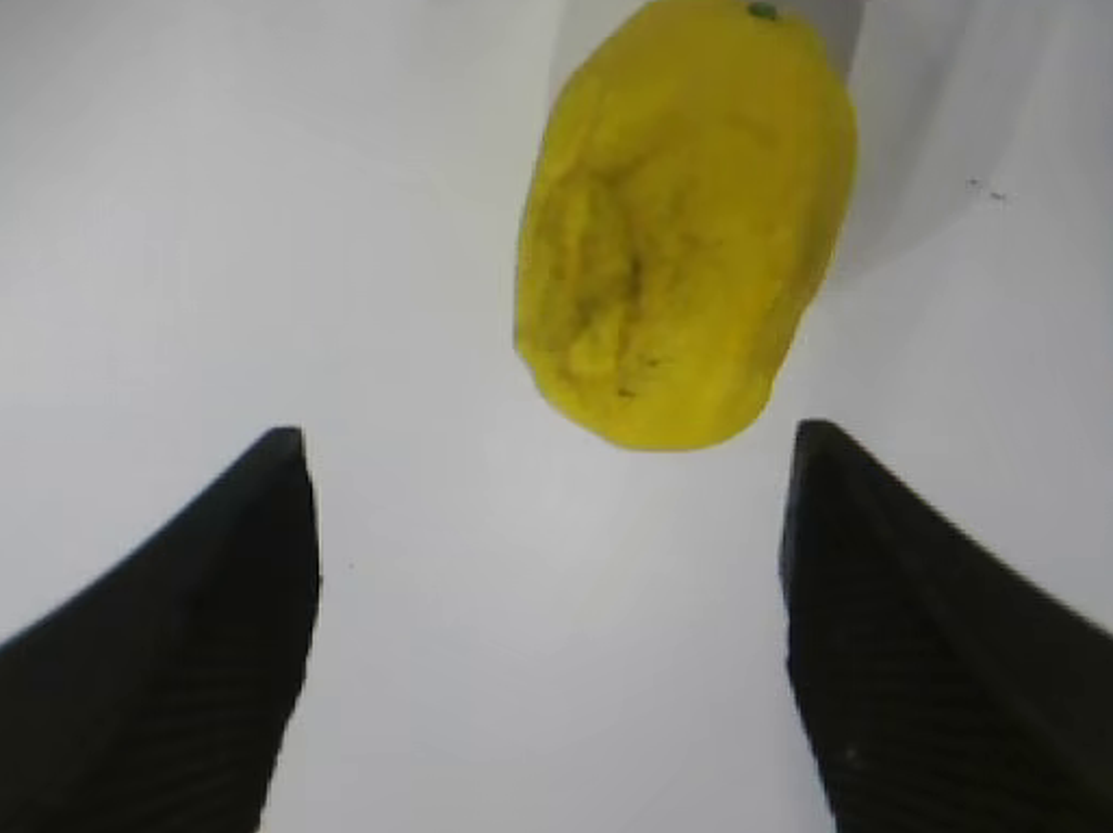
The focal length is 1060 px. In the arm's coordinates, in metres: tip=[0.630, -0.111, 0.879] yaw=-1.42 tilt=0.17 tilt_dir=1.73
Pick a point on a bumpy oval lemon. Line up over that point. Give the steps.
Bumpy oval lemon: pixel (691, 185)
Where the gripper would land: (583, 336)
Error right in the picture ~ 0.014 m
Error up in the picture ~ 0.025 m
Picture right, in the arm's axes = (cos(yaw), sin(yaw)) = (cos(-1.42), sin(-1.42)) = (0.150, -0.989)
Picture up, in the arm's axes = (-sin(yaw), cos(yaw)) = (0.989, 0.150)
Move = error right * picture right + error up * picture up = 0.014 * (0.150, -0.989) + 0.025 * (0.989, 0.150) = (0.027, -0.010) m
New position = tip + move = (0.630, -0.111) + (0.027, -0.010) = (0.657, -0.121) m
Length of the move = sqrt(0.027**2 + (-0.010)**2) = 0.029 m
Lined up before moving (within 0.02 m)? 0.029 >= 0.02, so no
